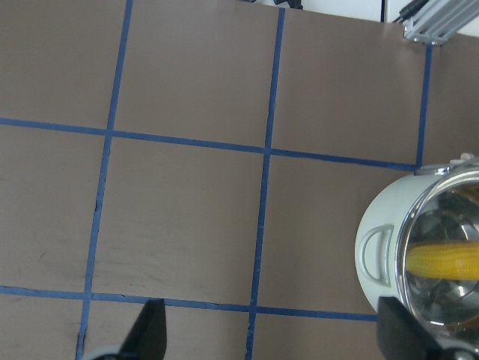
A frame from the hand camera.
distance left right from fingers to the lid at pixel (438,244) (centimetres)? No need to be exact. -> Best guess: 25 cm right.
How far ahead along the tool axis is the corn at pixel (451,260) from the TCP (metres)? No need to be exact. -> That'd be 0.28 m.
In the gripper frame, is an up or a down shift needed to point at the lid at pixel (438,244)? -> Shift down.
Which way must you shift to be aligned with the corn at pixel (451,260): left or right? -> Looks like right.
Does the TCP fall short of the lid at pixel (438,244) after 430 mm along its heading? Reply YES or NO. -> NO
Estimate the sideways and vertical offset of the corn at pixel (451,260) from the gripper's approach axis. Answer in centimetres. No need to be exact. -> Shift 26 cm right and 7 cm down.
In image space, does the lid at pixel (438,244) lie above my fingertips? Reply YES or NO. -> YES.
